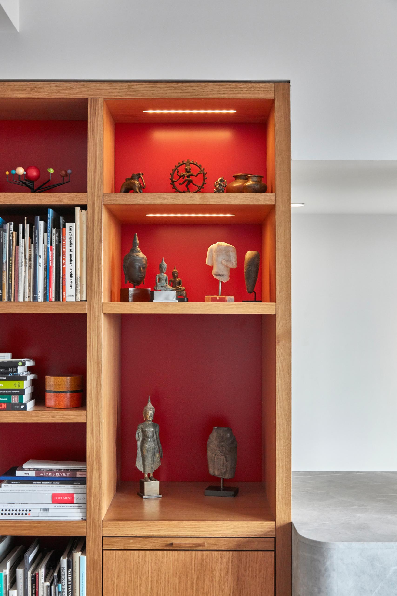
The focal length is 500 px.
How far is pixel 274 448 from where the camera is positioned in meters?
1.88

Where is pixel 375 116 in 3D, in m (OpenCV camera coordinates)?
(0.69, -0.70, 1.93)

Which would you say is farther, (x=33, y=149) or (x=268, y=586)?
(x=33, y=149)

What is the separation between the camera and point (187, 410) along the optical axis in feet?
7.39

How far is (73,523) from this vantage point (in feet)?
6.07

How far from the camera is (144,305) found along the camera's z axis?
6.19 ft

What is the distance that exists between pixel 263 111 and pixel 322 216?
2.68 ft

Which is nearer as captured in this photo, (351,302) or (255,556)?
(255,556)

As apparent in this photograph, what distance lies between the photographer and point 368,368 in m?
2.65

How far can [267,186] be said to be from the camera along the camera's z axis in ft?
6.89

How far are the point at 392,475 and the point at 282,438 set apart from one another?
996 millimetres

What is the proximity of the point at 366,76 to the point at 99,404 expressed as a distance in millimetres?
1619

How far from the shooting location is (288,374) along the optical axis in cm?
187

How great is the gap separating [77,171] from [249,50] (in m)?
0.89

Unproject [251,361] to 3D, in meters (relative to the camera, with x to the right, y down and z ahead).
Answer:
(0.24, 0.29, 2.26)

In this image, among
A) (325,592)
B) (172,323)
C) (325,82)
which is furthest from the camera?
(172,323)

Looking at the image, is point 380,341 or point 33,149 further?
point 380,341

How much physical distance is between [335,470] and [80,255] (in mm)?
1730

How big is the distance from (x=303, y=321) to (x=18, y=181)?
1565 mm

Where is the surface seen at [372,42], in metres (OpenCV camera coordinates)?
(0.67, -0.98, 1.91)

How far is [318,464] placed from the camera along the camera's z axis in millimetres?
2605

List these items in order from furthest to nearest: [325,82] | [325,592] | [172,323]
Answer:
1. [172,323]
2. [325,82]
3. [325,592]

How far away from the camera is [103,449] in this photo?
1893 mm
